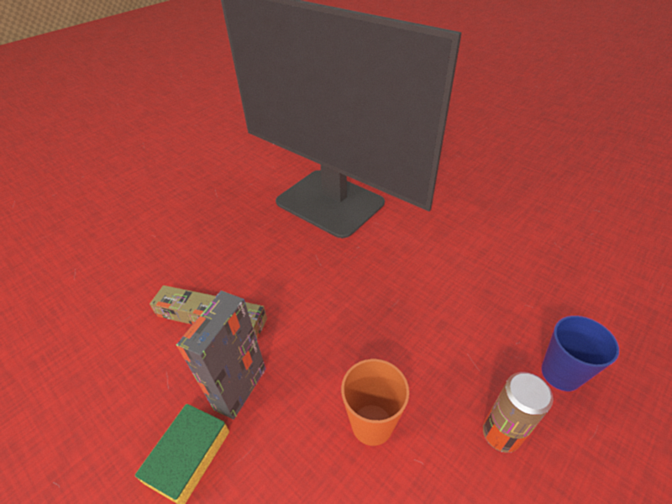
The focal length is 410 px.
What's the straight distance from the sponge at pixel <183, 454> over to the monitor at pixel <344, 102>?
[1] 38.7 centimeters
[2] 62.1 centimeters
[3] 99.7 centimeters

2

How far is the cup at pixel <374, 399> from me, looking through this camera?
[1] 13.8 centimeters
[2] 28.9 centimeters
[3] 60.3 centimeters
[4] 125.9 centimeters

3

For this image, is the spot at pixel <667, 489> less than 100 centimeters away from the camera?
[1] No
[2] Yes

2

